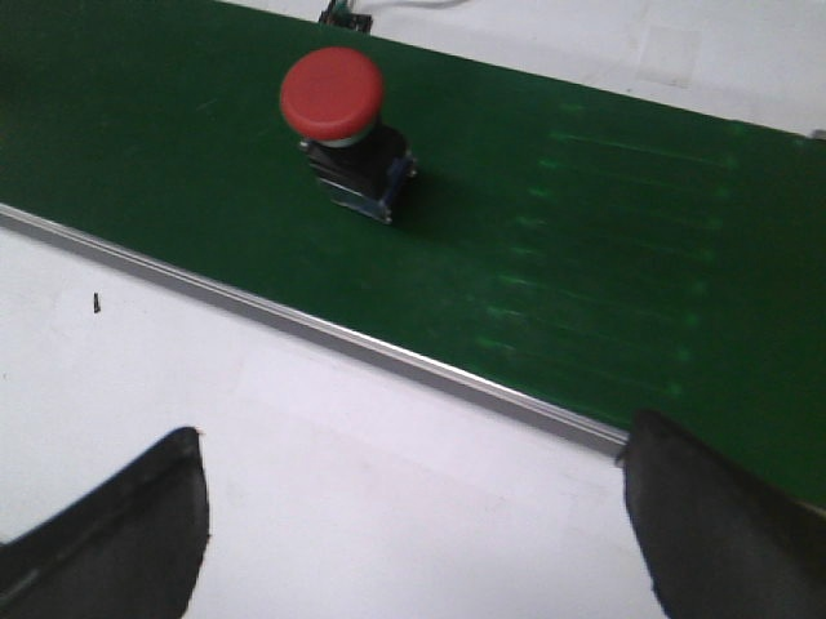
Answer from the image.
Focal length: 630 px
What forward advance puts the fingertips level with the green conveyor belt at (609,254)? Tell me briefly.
0.162 m or so.
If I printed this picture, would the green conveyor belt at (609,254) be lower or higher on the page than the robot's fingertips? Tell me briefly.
In the picture, the green conveyor belt at (609,254) appears higher than the robot's fingertips.
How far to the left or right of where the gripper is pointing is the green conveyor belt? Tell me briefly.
0.081 m right, more or less.
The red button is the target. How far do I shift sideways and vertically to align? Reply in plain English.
0.030 m left and 0.061 m up to line up with the red button.
